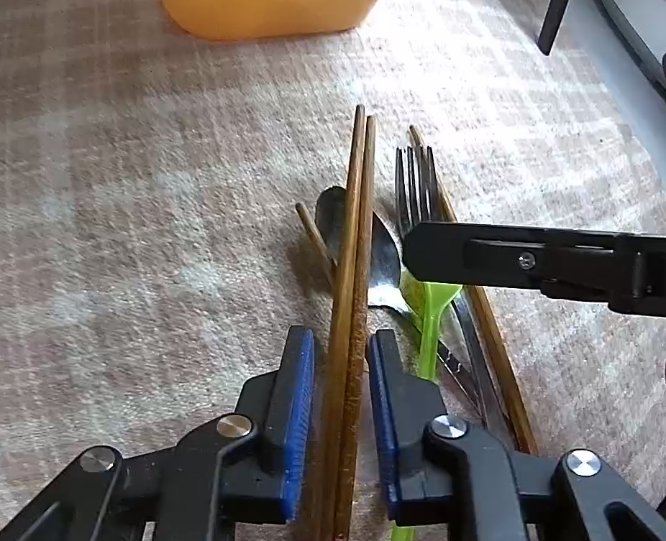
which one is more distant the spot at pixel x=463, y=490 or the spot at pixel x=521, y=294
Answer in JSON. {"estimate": "spot at pixel x=521, y=294"}
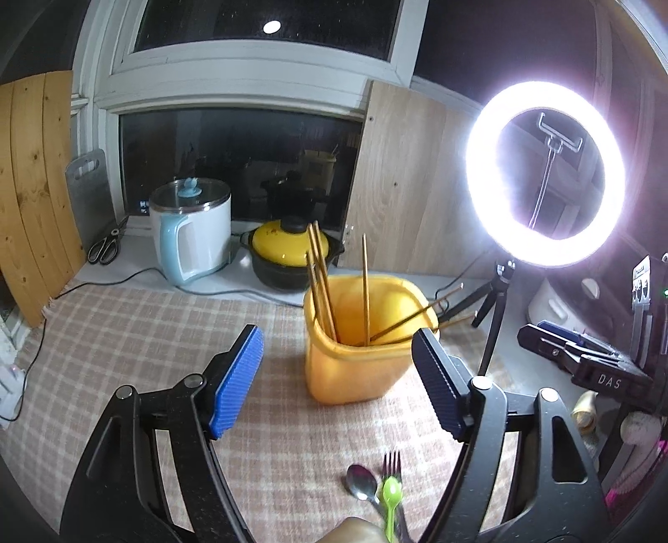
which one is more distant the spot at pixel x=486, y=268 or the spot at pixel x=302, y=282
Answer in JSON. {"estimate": "spot at pixel x=486, y=268"}
